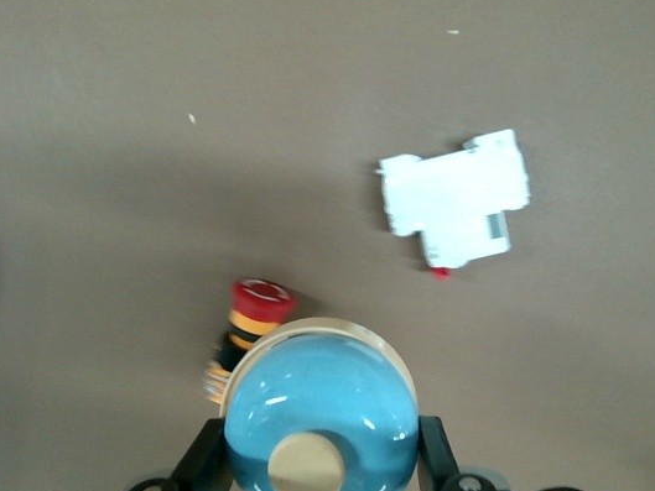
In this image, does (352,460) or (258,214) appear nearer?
(352,460)

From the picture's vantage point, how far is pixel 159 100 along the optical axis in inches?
12.03

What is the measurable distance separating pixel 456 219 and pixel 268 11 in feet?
0.548

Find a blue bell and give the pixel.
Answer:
[320,440]

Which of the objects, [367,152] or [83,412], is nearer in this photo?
[367,152]

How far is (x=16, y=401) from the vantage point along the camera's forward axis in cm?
34.3

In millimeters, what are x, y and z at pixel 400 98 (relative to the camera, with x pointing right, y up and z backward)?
(44, 89, -290)

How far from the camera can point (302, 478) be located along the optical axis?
122 millimetres

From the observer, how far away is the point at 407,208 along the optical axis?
0.264m

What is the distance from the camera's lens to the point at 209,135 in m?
0.305

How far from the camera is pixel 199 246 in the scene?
12.39 inches

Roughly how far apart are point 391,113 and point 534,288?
14.2cm

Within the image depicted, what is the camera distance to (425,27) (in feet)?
0.931

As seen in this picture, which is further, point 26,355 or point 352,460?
point 26,355

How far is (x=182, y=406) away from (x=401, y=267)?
7.02 inches

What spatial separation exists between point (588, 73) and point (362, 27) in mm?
137

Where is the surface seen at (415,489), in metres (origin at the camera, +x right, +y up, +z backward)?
(0.061, -0.170, -0.322)

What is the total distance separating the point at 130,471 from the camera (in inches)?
13.46
